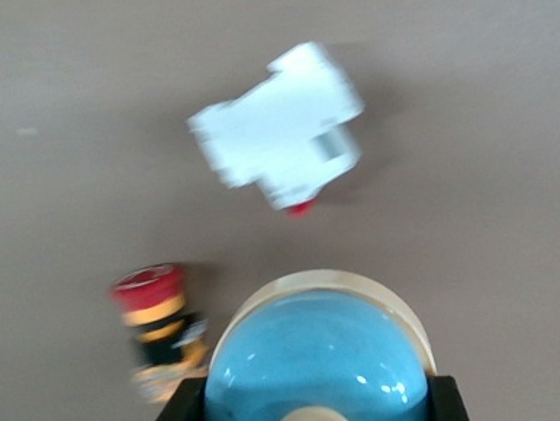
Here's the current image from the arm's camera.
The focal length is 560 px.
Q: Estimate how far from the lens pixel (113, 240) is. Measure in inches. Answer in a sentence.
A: Looking through the camera, pixel (113, 240) is about 14.5 inches away.
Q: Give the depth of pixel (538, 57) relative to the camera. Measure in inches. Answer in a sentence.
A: The distance between the lens and pixel (538, 57) is 11.1 inches.
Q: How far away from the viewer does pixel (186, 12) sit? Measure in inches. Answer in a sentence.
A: Measured from the camera, pixel (186, 12) is 12.6 inches away.
